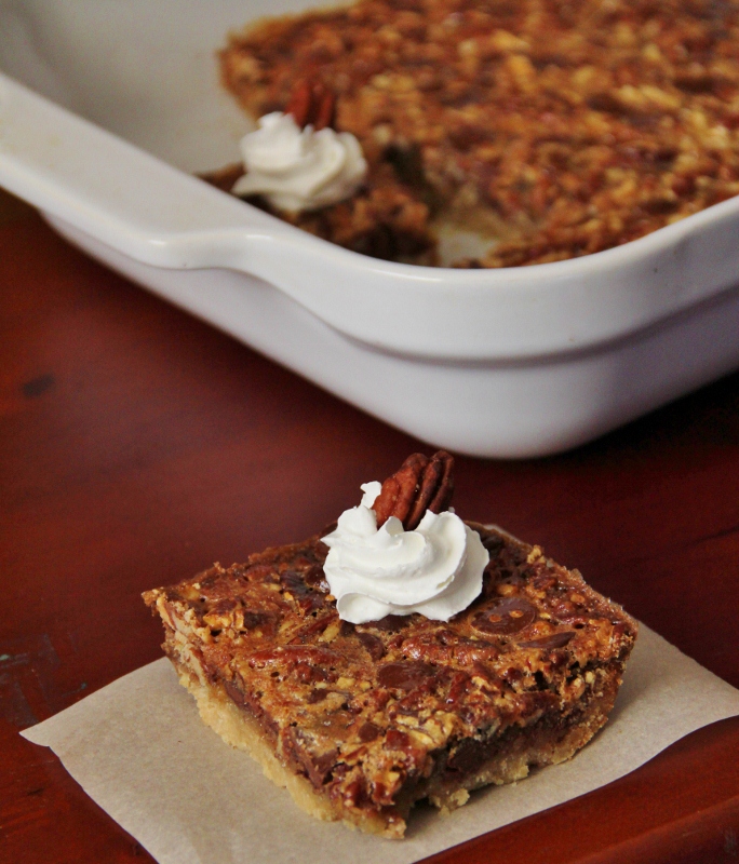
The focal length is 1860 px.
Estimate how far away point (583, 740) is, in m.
0.311
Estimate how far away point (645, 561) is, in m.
0.364
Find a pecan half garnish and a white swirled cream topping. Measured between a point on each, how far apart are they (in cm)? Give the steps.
Pecan half garnish: at (416, 489), depth ≈ 32.8 cm
White swirled cream topping: at (402, 565), depth ≈ 31.7 cm
Gap across the image ≈ 1.3 cm
Depth gap = 32.8 − 31.7 = 1.1 cm
Straight-line distance = √(gap across the image² + depth gap²) = √(1.3² + 1.1²) = 1.7 cm
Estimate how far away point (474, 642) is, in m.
0.312
